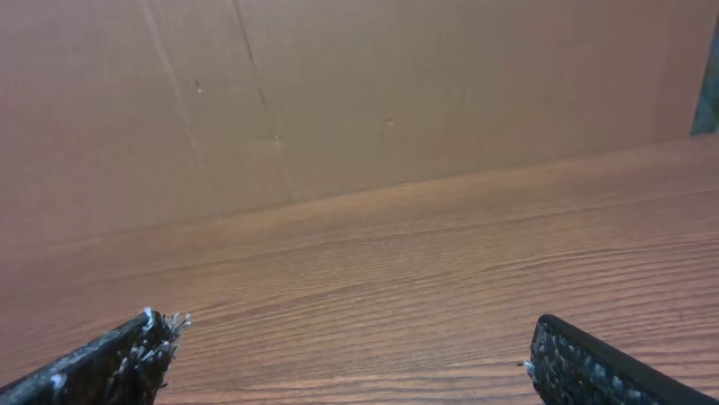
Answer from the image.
I need to know: is pixel [408, 213] nearer the camera than pixel [661, 309] is?
A. Yes
B. No
B
distance pixel [639, 279] and pixel [246, 266]
A. 65.4 centimeters
B. 44.2 centimeters
C. 96.6 centimeters
B
the depth at pixel [461, 384]?
A. 27.8 centimeters
B. 16.0 centimeters
C. 9.2 centimeters
A
